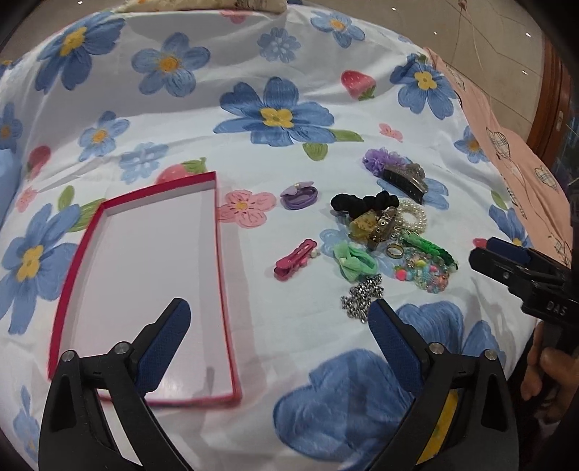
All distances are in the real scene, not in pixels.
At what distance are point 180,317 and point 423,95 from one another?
794 millimetres

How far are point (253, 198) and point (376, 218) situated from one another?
0.542ft

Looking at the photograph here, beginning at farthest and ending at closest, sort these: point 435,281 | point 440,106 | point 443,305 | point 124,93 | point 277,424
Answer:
point 440,106, point 124,93, point 435,281, point 443,305, point 277,424

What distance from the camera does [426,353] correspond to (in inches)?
2.46

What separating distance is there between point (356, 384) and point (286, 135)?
17.16 inches

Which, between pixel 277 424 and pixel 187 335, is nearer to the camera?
pixel 277 424

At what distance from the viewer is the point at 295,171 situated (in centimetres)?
34.3

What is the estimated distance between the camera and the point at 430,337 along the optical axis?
148 mm

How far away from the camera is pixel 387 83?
19.75 inches

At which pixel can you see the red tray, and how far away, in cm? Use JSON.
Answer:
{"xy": [151, 259], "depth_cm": 23.5}

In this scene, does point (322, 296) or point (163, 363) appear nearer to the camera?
point (163, 363)

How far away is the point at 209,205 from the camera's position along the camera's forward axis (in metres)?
0.30

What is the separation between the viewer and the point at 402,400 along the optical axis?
12.3cm

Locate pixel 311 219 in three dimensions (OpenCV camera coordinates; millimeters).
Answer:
(40, -23, 278)

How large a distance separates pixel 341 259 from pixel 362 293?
0.04m

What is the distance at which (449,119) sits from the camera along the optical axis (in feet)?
1.53

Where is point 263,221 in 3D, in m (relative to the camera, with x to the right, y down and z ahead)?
(-0.019, -0.020, 0.275)

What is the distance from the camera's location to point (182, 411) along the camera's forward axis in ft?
0.36
